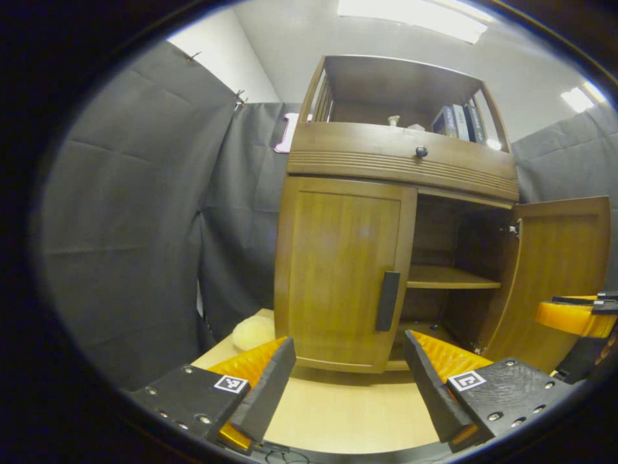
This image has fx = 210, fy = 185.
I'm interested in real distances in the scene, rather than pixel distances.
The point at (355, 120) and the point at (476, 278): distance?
33.7 in
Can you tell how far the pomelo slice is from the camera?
not in view
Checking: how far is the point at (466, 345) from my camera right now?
16.7 in
